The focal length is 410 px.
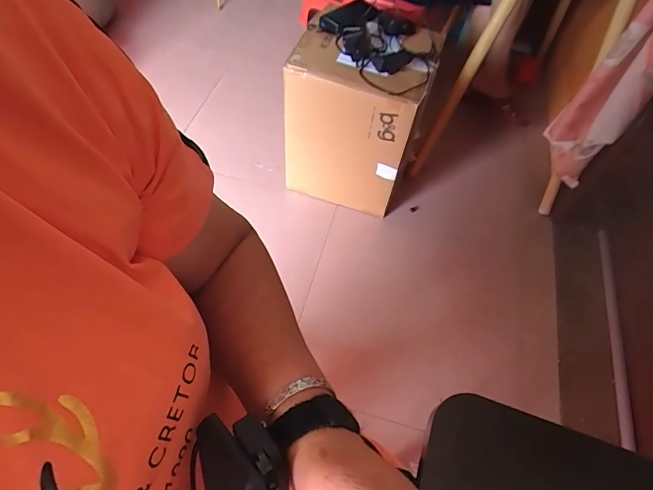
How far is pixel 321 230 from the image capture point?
1.337 metres

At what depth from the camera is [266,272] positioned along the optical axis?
0.353m

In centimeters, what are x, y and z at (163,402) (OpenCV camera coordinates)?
(-9.0, 8.7, 22.9)

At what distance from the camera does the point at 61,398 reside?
0.609 feet

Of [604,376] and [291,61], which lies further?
[604,376]

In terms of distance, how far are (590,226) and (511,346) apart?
553 mm

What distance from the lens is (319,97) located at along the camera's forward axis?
0.970m

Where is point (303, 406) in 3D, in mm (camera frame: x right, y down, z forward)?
(-14, 97, 248)

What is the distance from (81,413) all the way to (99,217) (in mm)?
92

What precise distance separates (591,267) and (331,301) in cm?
85.6

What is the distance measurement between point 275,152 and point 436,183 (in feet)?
1.837

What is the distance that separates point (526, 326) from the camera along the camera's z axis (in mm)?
1066

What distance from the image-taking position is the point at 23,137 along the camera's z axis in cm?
17.2

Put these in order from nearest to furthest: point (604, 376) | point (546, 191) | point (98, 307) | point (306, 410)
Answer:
1. point (98, 307)
2. point (306, 410)
3. point (604, 376)
4. point (546, 191)

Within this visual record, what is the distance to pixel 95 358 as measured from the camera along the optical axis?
0.198 metres

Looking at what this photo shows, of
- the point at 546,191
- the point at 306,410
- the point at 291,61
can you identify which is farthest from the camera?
the point at 546,191

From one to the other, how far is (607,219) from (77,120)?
1.483m

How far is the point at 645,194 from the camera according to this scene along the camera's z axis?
1198mm

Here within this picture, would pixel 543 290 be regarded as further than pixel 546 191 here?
No

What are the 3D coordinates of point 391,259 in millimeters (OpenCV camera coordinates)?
(207, 47, 1316)

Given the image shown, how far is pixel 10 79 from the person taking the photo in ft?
0.546

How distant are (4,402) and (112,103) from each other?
139mm

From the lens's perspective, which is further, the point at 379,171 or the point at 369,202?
the point at 369,202
